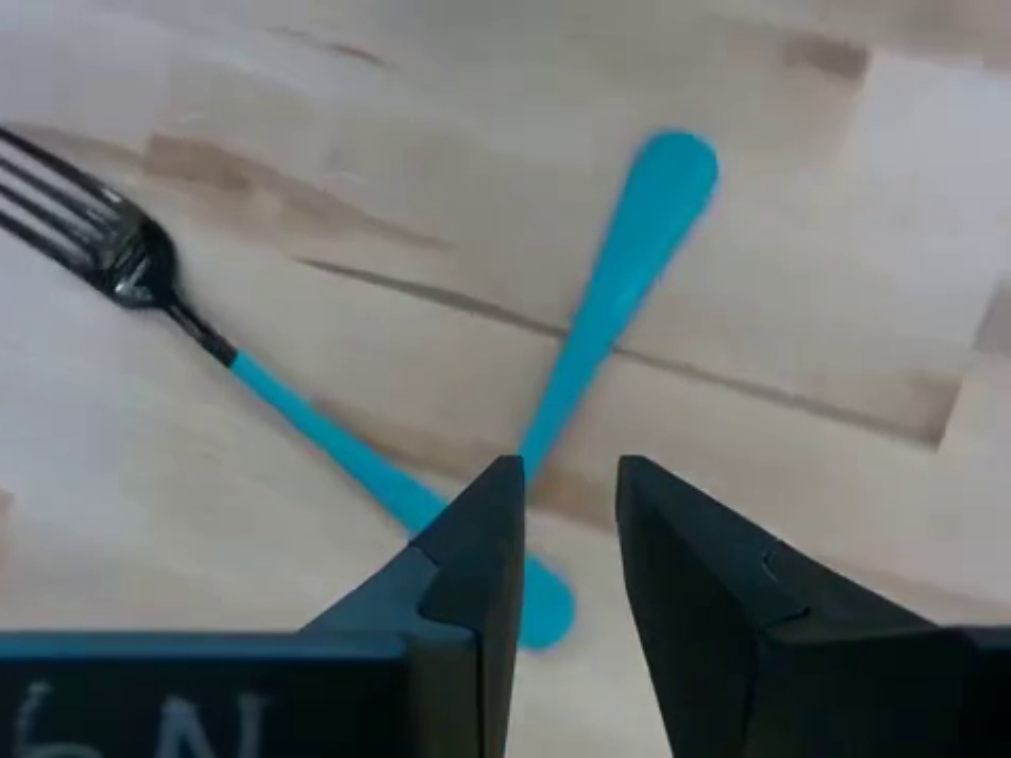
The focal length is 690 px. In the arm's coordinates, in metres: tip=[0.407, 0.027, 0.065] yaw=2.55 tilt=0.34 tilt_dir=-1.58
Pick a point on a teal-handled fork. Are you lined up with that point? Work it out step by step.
Teal-handled fork: pixel (230, 361)
Going straight down, the gripper lands at: (614, 432)
Error right in the picture ≈ -0.103 m
Error up in the picture ≈ 0.017 m
Picture right, in the arm's axes = (cos(yaw), sin(yaw)) = (cos(2.55), sin(2.55)) = (-0.830, 0.558)
Picture up, in the arm's axes = (-sin(yaw), cos(yaw)) = (-0.558, -0.830)
Move = error right × picture right + error up × picture up = -0.103 × (-0.830, 0.558) + 0.017 × (-0.558, -0.830) = (0.076, -0.072) m
Target = tip + move = (0.407, 0.027) + (0.076, -0.072) = (0.483, -0.045) m
Distance to move = √(0.076² + (-0.072)²) = 0.105 m
Lined up (within 0.02 m)? 0.105 ≥ 0.02, so no
